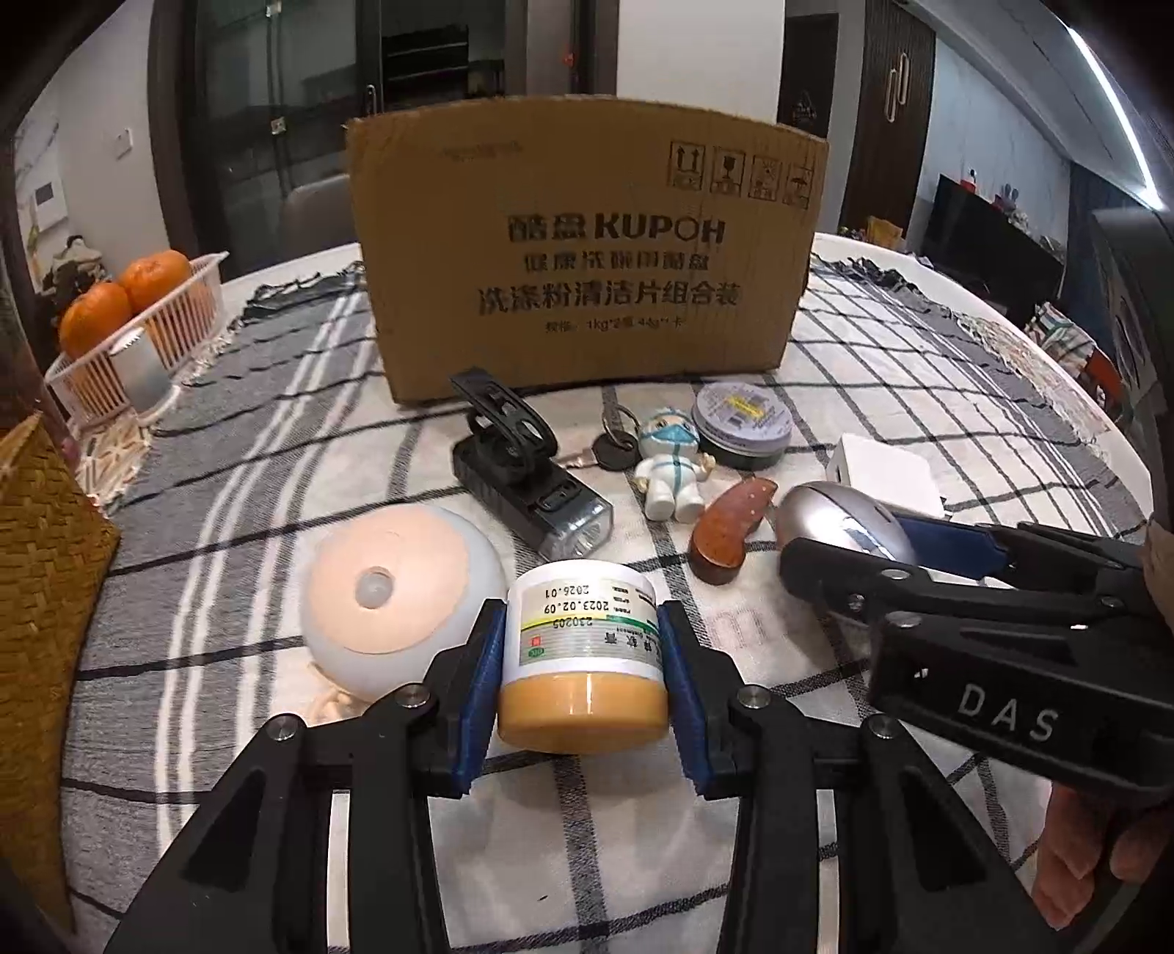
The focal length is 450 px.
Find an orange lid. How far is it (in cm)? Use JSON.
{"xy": [583, 712], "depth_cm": 8.3}
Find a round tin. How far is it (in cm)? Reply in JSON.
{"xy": [742, 426], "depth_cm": 19.3}
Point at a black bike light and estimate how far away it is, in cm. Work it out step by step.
Position in the image: (529, 478)
Opposite edges: (466, 414), (595, 551)
Size in the image = √((595 - 466)² + (551 - 414)²) = 188 px
Real size ≈ 7.1 cm
Depth = focal length × real size / size in the image = 450 × 7.1 / 188 = 17.0 cm
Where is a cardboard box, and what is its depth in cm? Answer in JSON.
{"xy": [588, 272], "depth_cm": 18.9}
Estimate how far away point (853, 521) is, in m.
0.129
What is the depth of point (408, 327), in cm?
19.0
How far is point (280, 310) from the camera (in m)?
0.351
